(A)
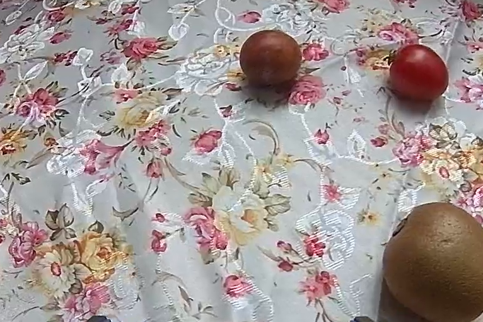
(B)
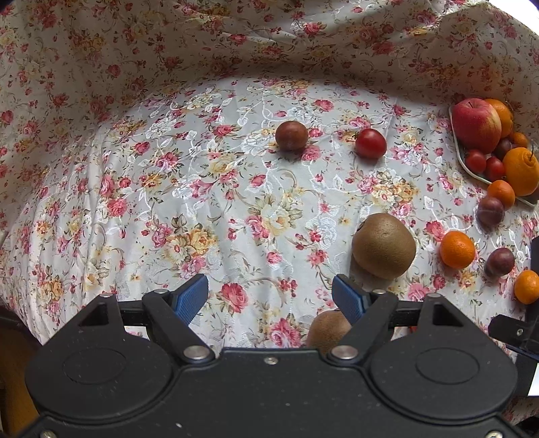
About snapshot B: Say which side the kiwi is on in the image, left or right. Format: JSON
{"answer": "right"}
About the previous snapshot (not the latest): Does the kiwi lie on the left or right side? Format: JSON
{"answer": "right"}
